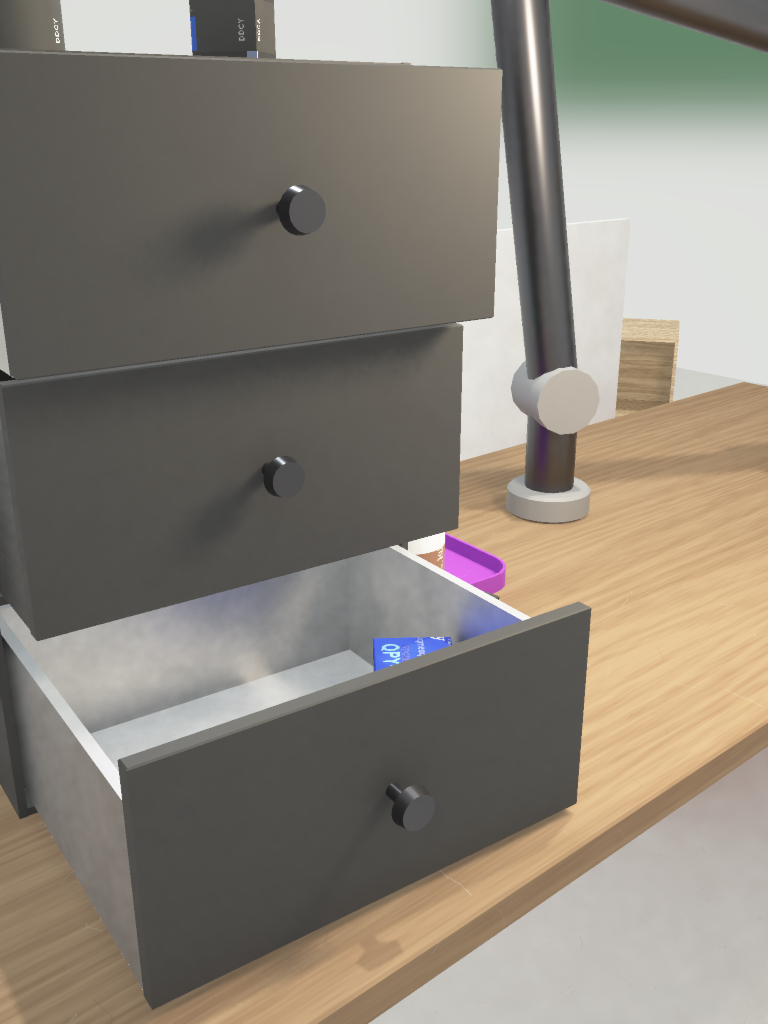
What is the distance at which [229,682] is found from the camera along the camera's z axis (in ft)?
2.93

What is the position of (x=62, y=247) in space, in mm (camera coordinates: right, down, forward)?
(-167, -137, 531)

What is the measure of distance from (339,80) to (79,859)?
50.7 cm

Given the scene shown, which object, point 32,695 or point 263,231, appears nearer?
point 263,231

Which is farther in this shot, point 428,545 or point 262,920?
point 428,545

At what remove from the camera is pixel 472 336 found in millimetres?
1918

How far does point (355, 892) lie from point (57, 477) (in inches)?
12.32

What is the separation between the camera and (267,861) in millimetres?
587

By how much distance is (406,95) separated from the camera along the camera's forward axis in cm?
62.0

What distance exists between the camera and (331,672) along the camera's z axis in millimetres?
921

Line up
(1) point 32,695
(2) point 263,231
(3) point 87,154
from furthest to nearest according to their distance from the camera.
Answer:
1. (1) point 32,695
2. (2) point 263,231
3. (3) point 87,154

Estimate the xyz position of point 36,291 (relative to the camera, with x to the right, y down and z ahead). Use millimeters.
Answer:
(-180, -114, 530)

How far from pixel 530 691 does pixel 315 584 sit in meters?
0.29

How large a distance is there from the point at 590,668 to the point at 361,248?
0.48m

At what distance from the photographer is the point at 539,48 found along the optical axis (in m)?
1.10

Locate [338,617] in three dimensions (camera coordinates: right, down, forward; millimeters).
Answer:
(-42, 97, 943)

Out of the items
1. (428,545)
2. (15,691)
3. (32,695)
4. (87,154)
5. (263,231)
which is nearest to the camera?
(87,154)

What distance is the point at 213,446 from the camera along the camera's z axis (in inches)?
25.69

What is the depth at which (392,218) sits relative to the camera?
2.100 ft

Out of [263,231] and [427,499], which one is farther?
[427,499]

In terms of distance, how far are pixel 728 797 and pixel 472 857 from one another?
5.152 feet

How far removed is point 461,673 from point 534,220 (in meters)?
0.70

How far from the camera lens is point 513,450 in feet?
5.20
